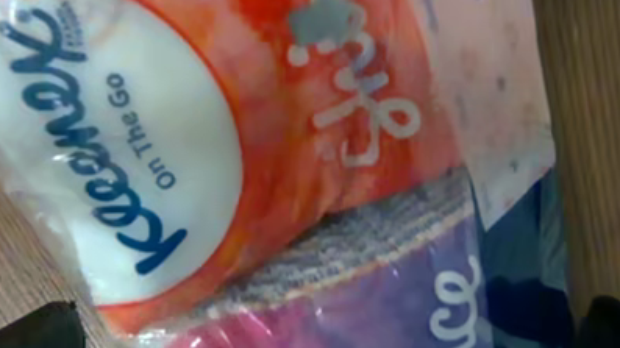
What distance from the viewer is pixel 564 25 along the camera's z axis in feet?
0.444

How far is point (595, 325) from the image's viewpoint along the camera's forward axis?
8.9 centimetres

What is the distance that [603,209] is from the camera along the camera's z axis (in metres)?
0.157

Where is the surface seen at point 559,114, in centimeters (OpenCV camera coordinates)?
(7.3, -1.7, 14.3)

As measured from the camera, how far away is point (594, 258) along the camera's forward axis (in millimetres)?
161

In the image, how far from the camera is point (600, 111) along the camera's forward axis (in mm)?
146

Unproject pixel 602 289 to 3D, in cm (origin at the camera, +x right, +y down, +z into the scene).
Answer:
(9.8, 3.9, 16.6)

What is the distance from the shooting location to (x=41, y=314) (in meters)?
0.087

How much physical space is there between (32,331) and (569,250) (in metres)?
0.146

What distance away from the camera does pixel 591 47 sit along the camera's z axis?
0.140m

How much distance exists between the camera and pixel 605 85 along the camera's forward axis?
0.144m

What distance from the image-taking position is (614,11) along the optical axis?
0.138 meters

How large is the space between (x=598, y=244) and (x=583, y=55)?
6.2cm

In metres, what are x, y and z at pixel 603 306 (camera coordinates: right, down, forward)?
(0.054, 0.024, 0.090)
